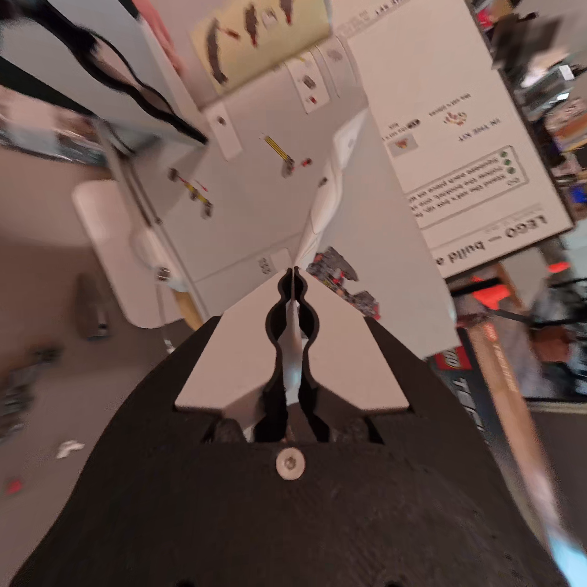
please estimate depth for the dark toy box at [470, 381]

28.7 centimetres

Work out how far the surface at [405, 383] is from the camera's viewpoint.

7.0 centimetres

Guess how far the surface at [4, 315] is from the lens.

27.5 centimetres

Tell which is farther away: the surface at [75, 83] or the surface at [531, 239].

the surface at [531, 239]

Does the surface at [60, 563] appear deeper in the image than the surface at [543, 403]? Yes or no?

no

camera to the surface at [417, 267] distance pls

18.9 centimetres

